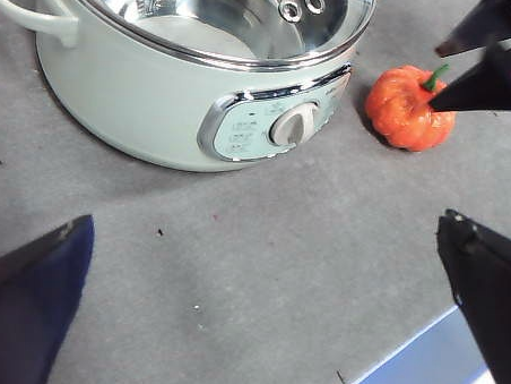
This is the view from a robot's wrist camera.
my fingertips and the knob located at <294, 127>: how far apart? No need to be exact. 9 in.
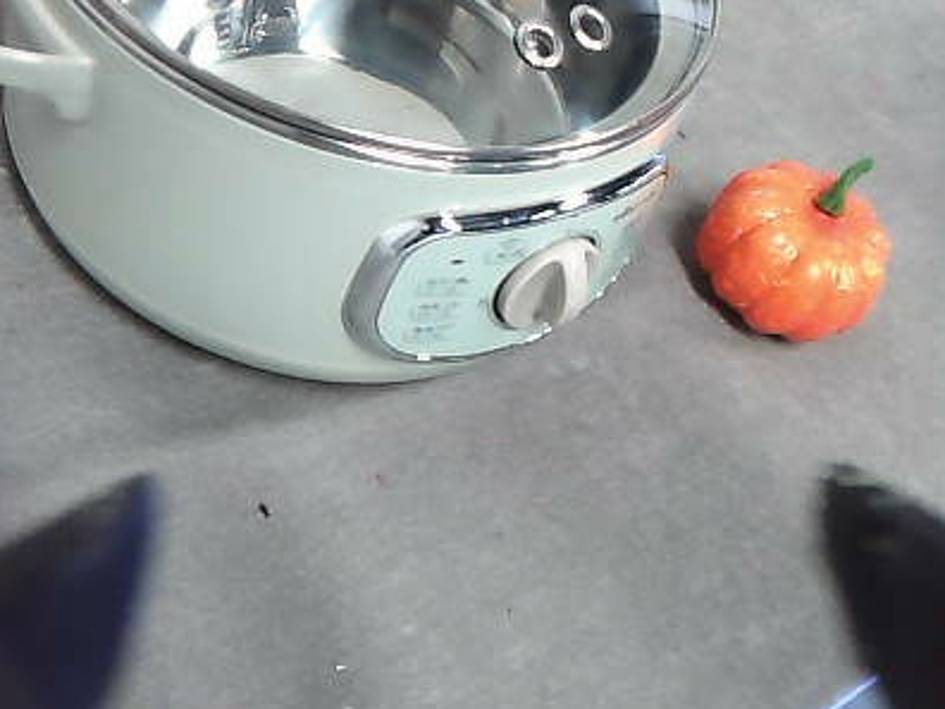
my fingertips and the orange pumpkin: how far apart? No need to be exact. 14 in.
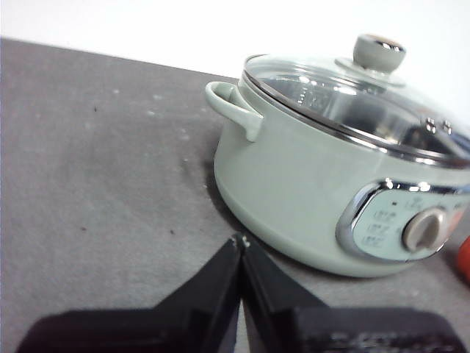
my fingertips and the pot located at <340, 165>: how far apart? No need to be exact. 5 in.
